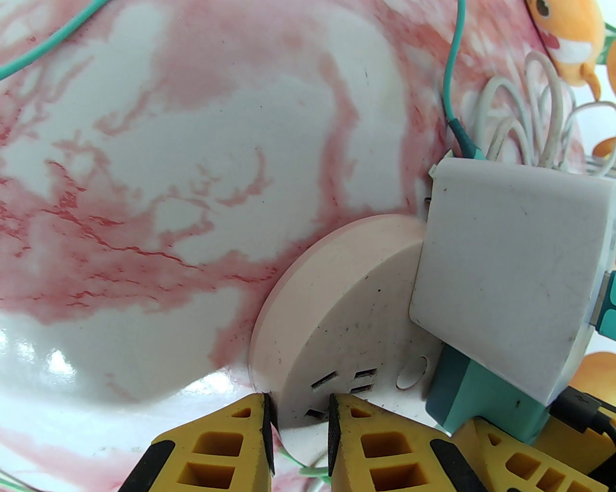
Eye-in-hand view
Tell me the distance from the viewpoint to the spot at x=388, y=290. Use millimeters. I'd say 85 mm.
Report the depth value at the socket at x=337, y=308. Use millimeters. It's about 78 mm away.
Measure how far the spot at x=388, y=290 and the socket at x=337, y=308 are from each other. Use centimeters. The distance is about 1.6 cm.
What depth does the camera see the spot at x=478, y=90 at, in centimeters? It's 14.4 cm away.
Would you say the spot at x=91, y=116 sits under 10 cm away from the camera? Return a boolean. True
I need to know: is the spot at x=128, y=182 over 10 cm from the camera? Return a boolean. False
